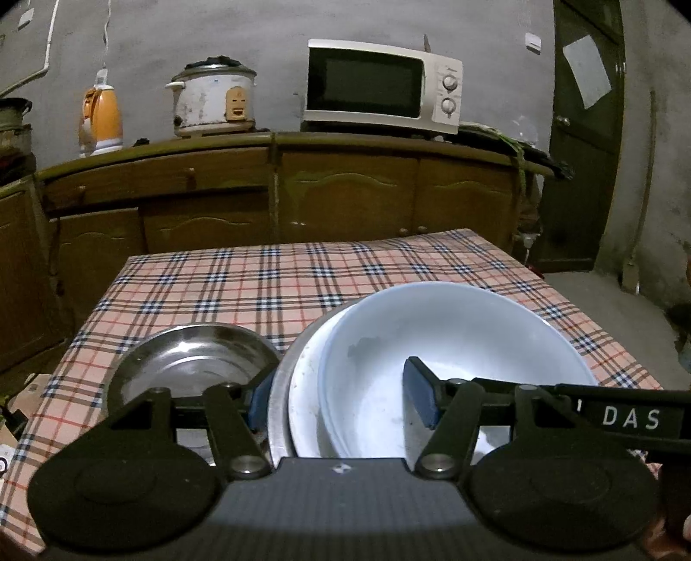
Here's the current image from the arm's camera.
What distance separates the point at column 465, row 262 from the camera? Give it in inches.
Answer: roughly 27.1 in
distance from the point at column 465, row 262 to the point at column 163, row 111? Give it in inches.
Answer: roughly 47.8 in
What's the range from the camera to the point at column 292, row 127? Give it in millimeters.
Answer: roughly 1105 mm
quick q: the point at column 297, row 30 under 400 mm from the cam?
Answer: no
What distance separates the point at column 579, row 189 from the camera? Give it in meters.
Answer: roughly 1.435 m
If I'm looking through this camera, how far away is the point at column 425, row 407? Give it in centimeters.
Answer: roughly 10.9 cm
